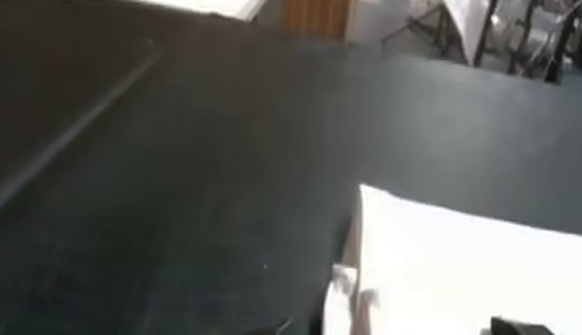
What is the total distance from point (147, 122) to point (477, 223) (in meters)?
0.222

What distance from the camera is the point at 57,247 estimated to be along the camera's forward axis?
0.851 ft

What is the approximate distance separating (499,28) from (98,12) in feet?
10.440

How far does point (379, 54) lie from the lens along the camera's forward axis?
552mm

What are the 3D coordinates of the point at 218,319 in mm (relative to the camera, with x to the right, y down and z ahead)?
(-30, 65, 230)

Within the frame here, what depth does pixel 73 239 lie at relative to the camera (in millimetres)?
265

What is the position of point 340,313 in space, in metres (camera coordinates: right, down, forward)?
(0.024, 0.069, 0.249)

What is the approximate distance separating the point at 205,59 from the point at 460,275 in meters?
0.310

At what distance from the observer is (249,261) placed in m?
0.264

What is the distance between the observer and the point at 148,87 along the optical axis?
16.49 inches

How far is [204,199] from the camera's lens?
30.4 cm

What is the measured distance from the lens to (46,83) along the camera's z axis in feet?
1.321

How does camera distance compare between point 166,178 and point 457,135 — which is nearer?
point 166,178

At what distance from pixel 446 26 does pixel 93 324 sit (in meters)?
3.442

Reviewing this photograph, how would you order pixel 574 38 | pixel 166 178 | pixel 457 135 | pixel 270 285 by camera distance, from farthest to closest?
pixel 574 38, pixel 457 135, pixel 166 178, pixel 270 285

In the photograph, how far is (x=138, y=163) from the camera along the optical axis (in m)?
0.328

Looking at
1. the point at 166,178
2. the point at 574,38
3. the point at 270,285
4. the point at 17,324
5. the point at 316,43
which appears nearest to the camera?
the point at 17,324

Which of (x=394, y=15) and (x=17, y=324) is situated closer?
(x=17, y=324)

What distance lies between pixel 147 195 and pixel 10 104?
0.431 feet

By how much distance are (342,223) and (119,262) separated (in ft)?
0.378

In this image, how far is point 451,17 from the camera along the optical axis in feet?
9.922

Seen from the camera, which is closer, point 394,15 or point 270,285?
point 270,285

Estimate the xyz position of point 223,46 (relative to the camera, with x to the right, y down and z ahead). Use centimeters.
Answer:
(-5.9, -10.9, 50.9)
